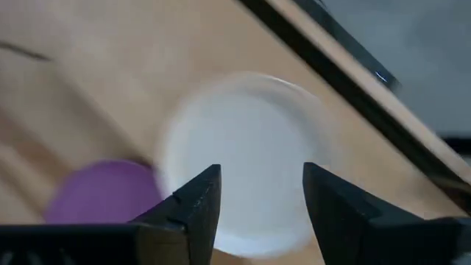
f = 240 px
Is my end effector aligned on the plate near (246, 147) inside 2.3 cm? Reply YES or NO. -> NO
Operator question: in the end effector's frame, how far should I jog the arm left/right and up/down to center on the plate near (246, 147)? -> 0.004 m left and 0.051 m down
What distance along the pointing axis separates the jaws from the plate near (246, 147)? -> 0.143 m
